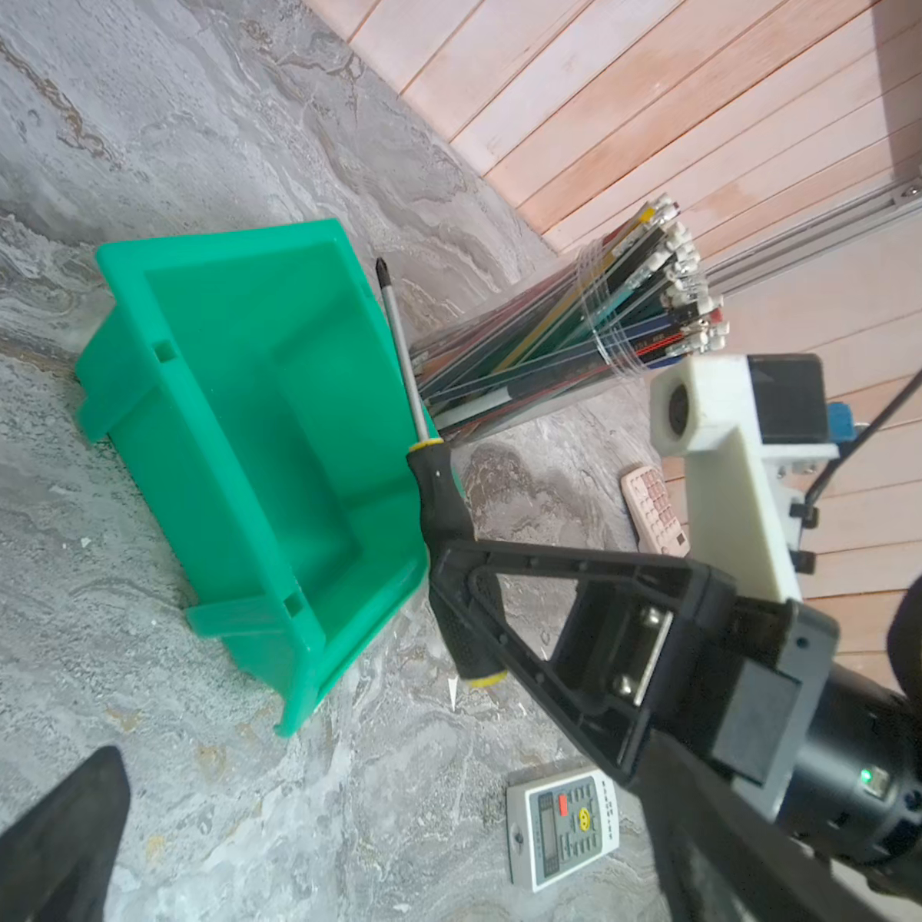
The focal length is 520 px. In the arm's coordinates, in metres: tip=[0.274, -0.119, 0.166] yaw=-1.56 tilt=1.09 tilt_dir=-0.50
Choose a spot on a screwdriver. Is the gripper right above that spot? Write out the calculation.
Screwdriver: at (446, 523)
Where the gripper would land: (111, 733)
Gap right in the image ≈ 0.061 m
Gap up in the image ≈ 0.063 m
Image right, in the arm's axes = (cos(yaw), sin(yaw)) = (cos(-1.56), sin(-1.56)) = (0.011, -1.000)
Image up, in the arm's axes = (-sin(yaw), cos(yaw)) = (1.000, 0.011)
Move = gap right * image right + gap up * image up = 0.061 * (0.011, -1.000) + 0.063 * (1.000, 0.011) = (0.064, -0.060) m
New position = tip + move = (0.274, -0.119) + (0.064, -0.060) = (0.338, -0.179) m
Distance to move = sqrt(0.064^2 + (-0.060)^2) = 0.088 m
Lined up (within 0.02 m)? 0.088 >= 0.02, so no
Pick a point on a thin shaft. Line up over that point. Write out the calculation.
Thin shaft: at (416, 411)
Where the gripper would land: (111, 733)
Gap right in the image ≈ 0.074 m
Gap up in the image ≈ 0.121 m
Image right, in the arm's axes = (cos(yaw), sin(yaw)) = (cos(-1.56), sin(-1.56)) = (0.011, -1.000)
Image up, in the arm's axes = (-sin(yaw), cos(yaw)) = (1.000, 0.011)
Move = gap right * image right + gap up * image up = 0.074 * (0.011, -1.000) + 0.121 * (1.000, 0.011) = (0.122, -0.073) m
New position = tip + move = (0.274, -0.119) + (0.122, -0.073) = (0.396, -0.192) m
Distance to move = sqrt(0.122^2 + (-0.073)^2) = 0.142 m
Already lined up (within 0.02 m)? 0.142 >= 0.02, so no
